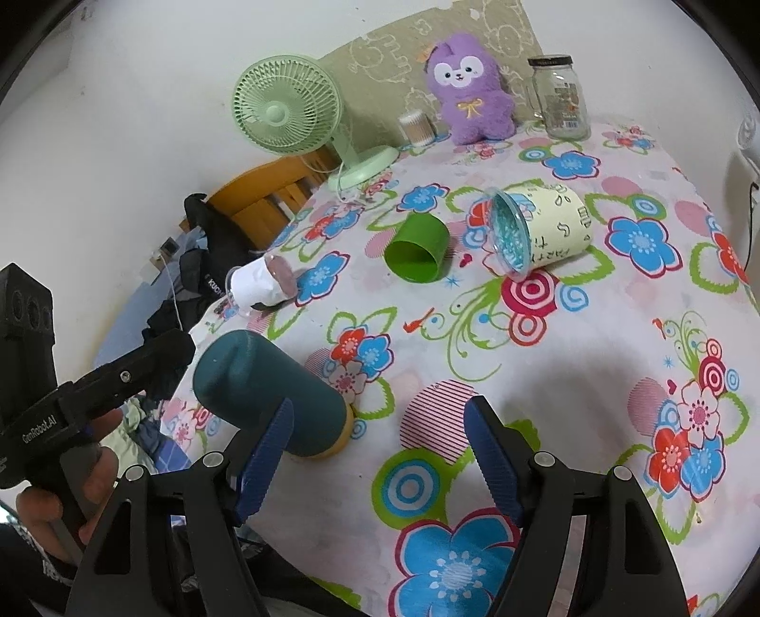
What's the green cup's width? [meters]
0.049 m
Is the green cup or is the green fan the farther one from the camera?
the green fan
